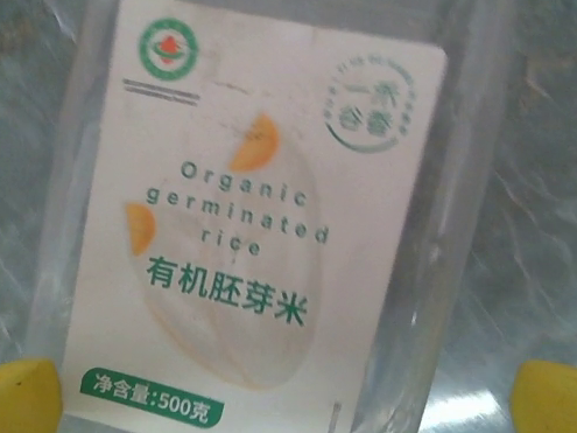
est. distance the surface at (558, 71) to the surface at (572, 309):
6.5 cm
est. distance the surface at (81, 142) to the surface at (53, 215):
2.6 cm
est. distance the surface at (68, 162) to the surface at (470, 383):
14.3 cm
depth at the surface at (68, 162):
14.8 cm
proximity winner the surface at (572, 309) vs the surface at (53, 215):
the surface at (572, 309)
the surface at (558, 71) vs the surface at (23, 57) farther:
the surface at (23, 57)
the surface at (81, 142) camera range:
14.7 cm
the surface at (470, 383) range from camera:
13.4 cm
